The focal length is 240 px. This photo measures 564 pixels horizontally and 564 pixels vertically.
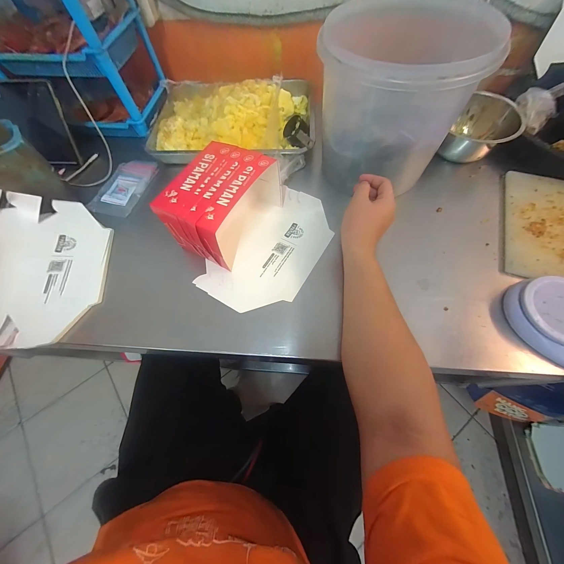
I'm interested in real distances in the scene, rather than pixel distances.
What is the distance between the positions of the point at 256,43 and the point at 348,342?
0.742 meters

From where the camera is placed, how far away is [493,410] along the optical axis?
2.787 feet

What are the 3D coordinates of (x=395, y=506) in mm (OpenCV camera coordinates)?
(102, 201, 218)

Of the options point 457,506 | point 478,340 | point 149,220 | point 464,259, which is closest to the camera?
point 457,506

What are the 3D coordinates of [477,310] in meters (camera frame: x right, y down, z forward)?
(0.311, 0.045, 0.387)

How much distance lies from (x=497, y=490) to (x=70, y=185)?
5.297 feet

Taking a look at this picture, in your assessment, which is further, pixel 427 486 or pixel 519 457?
pixel 519 457

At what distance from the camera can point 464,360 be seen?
38.3 centimetres

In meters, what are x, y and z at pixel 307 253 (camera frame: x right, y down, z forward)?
(0.047, -0.052, 0.450)

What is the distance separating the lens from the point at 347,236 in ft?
1.285

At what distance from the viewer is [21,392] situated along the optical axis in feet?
3.582

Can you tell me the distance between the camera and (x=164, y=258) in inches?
22.73

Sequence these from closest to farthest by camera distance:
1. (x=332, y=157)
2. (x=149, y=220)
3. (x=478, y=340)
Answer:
(x=478, y=340) < (x=332, y=157) < (x=149, y=220)

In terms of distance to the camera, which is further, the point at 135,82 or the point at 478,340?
the point at 135,82

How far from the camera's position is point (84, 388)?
1.126 metres

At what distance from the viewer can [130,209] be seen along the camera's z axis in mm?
527

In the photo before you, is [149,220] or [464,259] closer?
[464,259]

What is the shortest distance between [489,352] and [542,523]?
83.3cm

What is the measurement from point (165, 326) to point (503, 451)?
1228 mm

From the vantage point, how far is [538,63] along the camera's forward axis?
517mm

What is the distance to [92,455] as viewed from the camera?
1.026 meters

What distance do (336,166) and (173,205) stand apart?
318mm

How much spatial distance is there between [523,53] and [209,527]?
41.26 inches
